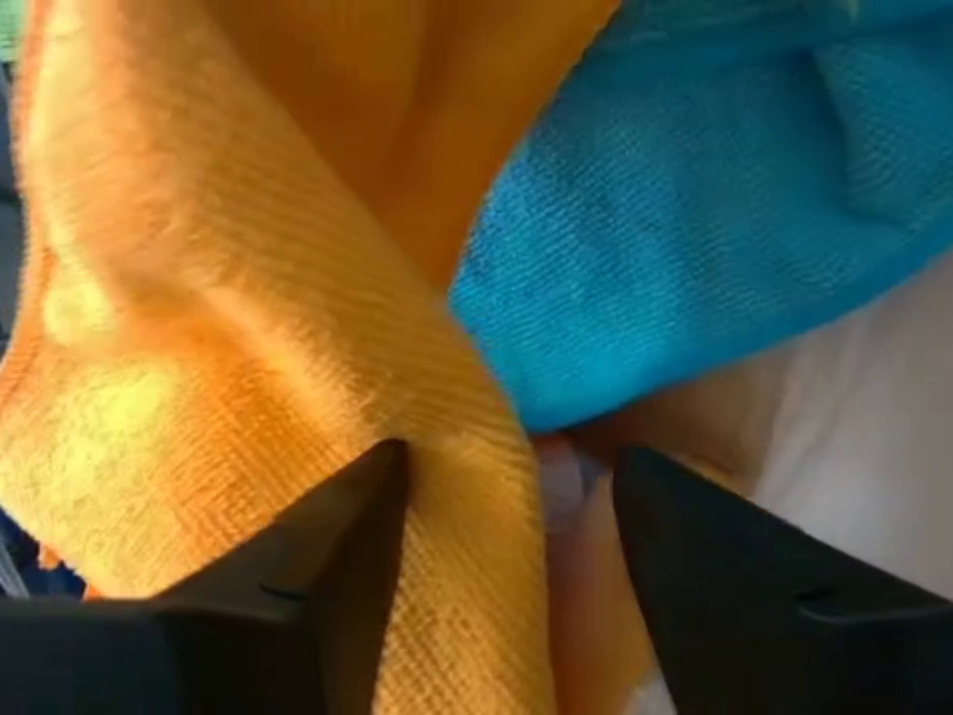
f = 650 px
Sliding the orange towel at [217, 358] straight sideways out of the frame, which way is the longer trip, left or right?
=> Right
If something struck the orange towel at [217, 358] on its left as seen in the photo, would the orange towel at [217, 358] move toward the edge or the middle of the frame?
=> The middle
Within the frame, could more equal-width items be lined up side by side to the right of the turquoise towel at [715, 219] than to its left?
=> No
